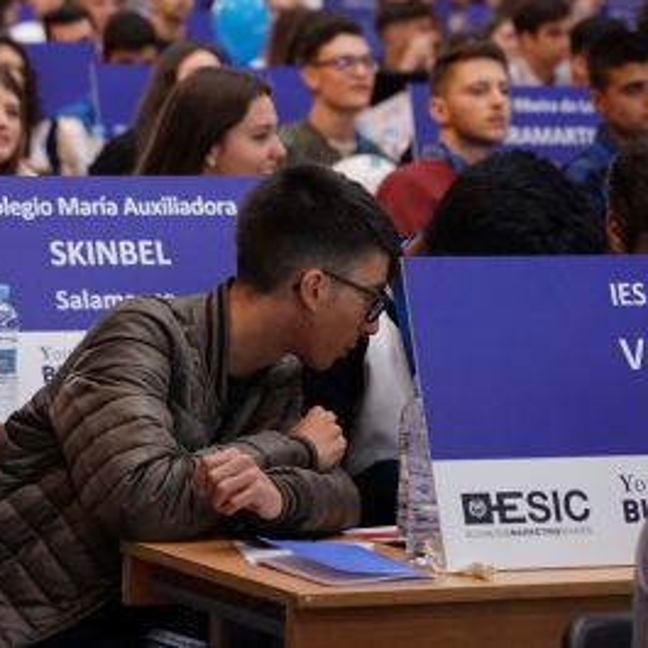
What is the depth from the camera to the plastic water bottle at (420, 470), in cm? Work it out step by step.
Opposite edges: (413, 393), (435, 571)
True span across the line of sight ~ 29.5 cm
Span in the image = sqrt((435 - 413)**2 + (571 - 393)**2) = 179 px
Focal length ~ 3170 px
Distance from the camera = focal length * true span / span in the image = 3170 * 29.5 / 179 = 522.4 cm
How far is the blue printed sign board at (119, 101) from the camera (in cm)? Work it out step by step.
Opposite edges: (105, 63), (105, 140)
True span across the line of sight ~ 32.6 cm
Span in the image = 140 - 63 = 77 px
Distance from the camera = focal length * true span / span in the image = 3170 * 32.6 / 77 = 1342.1 cm
